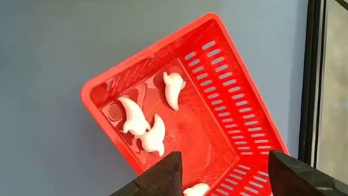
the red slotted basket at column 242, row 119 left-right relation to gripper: Right.
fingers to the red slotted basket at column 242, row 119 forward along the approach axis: 109 mm.
